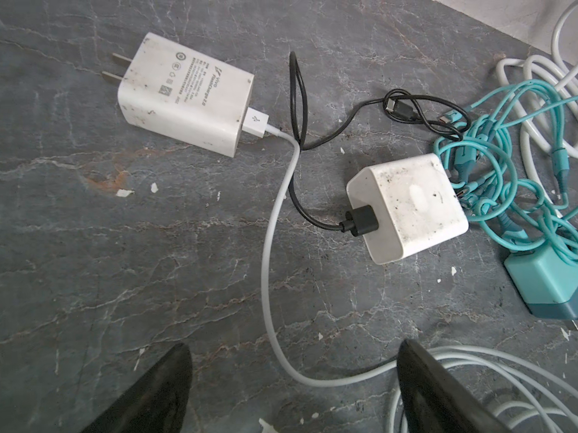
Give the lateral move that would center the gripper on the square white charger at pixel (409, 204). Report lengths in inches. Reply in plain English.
Taken left-right from the claw, the square white charger at pixel (409, 204) is located 2.7 in to the right.
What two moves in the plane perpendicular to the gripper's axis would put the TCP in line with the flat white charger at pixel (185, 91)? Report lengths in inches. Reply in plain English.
The in-plane displacement from the gripper axis to the flat white charger at pixel (185, 91) amounts to 2.2 in to the left and 3.2 in up.
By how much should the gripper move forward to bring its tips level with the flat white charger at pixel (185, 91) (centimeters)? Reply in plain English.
The approach depth from the fingertips to the flat white charger at pixel (185, 91) is about 8.4 cm.
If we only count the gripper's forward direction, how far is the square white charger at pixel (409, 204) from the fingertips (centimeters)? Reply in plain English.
Along the gripper's pointing direction, the square white charger at pixel (409, 204) lies ahead of the fingertips by 7.3 cm.
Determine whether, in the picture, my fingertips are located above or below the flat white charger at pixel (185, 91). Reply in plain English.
In the picture, the fingertips are below the flat white charger at pixel (185, 91).
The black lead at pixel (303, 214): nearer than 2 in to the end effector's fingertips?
No
